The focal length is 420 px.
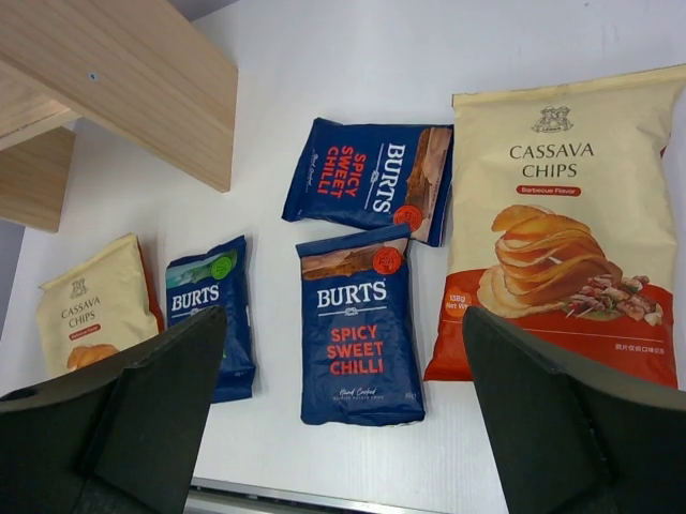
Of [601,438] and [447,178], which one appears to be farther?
[447,178]

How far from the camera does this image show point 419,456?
0.39 metres

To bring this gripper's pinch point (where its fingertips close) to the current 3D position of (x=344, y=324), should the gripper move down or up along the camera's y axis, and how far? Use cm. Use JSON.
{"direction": "down", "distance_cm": 4.6}

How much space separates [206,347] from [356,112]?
1.452 feet

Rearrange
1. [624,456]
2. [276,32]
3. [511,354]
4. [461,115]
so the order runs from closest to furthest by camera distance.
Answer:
1. [624,456]
2. [511,354]
3. [461,115]
4. [276,32]

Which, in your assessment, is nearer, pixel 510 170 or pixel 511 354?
pixel 511 354

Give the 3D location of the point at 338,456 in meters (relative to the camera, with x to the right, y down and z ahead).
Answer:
(-0.009, 0.199, 0.425)

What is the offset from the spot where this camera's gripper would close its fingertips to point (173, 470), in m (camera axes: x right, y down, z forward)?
(-0.042, 0.033, -0.044)

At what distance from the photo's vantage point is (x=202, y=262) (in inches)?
21.02

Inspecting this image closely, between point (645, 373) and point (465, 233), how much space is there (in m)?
0.17

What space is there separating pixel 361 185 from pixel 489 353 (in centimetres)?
35.7

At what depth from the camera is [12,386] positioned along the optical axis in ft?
2.24

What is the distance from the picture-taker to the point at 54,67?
14.65 inches

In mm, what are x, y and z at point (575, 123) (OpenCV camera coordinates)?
(193, -117, 352)

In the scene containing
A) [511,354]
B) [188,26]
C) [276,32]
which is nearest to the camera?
[511,354]

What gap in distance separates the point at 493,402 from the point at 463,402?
0.29m

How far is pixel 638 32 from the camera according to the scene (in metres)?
0.40

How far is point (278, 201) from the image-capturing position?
0.54 metres

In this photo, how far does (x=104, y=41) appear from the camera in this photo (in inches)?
16.54

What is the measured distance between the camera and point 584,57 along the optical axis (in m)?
0.41

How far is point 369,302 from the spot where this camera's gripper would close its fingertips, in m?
0.27

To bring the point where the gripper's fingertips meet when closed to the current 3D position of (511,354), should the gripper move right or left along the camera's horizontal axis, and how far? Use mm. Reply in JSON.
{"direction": "right", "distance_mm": 44}

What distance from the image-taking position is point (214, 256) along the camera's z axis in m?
0.53

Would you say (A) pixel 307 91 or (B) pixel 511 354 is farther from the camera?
(A) pixel 307 91

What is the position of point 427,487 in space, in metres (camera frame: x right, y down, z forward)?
(0.073, 0.208, 0.383)

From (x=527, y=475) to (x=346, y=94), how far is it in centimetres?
50.7

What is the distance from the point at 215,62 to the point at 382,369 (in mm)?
473
